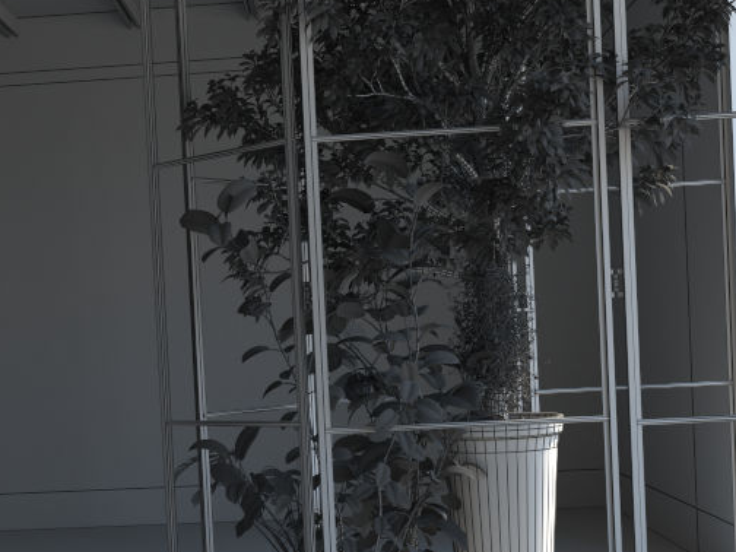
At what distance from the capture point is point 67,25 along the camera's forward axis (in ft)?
35.7

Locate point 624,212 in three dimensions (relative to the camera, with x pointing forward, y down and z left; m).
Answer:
(5.03, -0.23, -0.95)

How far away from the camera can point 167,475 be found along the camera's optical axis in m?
5.46

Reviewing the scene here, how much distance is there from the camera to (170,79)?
35.7 ft

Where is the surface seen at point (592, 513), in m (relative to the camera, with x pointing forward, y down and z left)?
(10.46, 1.90, -1.78)

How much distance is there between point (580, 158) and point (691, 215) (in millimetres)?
3472

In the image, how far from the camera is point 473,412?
587 cm

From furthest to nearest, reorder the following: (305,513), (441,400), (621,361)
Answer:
(621,361), (441,400), (305,513)

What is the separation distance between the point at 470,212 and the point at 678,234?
3672mm

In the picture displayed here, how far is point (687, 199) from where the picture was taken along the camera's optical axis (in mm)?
8362

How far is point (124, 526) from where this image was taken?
10651 mm

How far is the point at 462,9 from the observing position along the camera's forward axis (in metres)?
5.86

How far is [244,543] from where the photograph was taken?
947 cm

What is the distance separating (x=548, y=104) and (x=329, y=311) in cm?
144

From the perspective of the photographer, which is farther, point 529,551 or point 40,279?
point 40,279

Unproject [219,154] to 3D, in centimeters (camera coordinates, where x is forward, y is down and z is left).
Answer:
(527, -49, 60)

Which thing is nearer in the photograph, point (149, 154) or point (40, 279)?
point (149, 154)

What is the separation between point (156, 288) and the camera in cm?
550

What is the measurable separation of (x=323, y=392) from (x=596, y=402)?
626 cm

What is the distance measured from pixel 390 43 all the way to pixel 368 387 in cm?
193

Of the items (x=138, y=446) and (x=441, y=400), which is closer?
(x=441, y=400)

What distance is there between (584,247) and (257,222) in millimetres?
2696

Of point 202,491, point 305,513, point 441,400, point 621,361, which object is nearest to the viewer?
point 305,513
